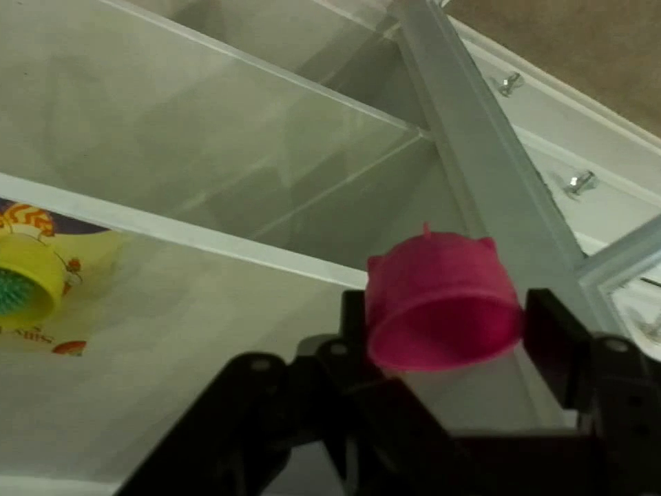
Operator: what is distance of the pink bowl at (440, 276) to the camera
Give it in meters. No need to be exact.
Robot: 0.15 meters
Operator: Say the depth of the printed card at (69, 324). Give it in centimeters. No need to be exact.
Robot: 37 centimeters
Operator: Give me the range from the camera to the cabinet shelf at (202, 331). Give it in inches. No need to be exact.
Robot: 15 inches
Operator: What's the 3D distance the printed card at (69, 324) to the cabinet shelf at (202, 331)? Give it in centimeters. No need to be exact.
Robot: 9 centimeters
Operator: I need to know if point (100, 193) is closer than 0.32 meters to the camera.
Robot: no
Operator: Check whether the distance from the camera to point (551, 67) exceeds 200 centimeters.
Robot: no
